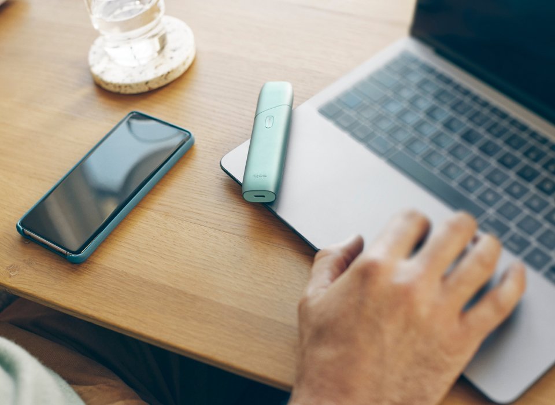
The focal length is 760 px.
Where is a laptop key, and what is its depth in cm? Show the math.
Position in the image: (434, 184)
Endpoints: (391, 156), (480, 215)
Size in the image = sqrt((480 - 391)^2 + (215 - 156)^2) = 107 px
True size: about 8.6 cm
Distance = focal length * true size / size in the image = 760 * 8.6 / 107 = 61.1 cm
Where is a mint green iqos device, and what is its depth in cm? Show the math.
Position in the image: (267, 143)
Endpoints: (257, 202), (279, 81)
Size in the image = sqrt((279 - 257)^2 + (202 - 81)^2) = 123 px
True size: about 10.2 cm
Distance = focal length * true size / size in the image = 760 * 10.2 / 123 = 63.0 cm
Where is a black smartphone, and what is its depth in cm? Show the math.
Position in the image: (105, 186)
Endpoints: (39, 243), (174, 125)
Size in the image = sqrt((174 - 39)^2 + (243 - 125)^2) = 179 px
True size: about 15.1 cm
Distance = focal length * true size / size in the image = 760 * 15.1 / 179 = 64.1 cm
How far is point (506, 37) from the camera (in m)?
0.628
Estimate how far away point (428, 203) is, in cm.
60.8
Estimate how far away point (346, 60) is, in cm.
73.3
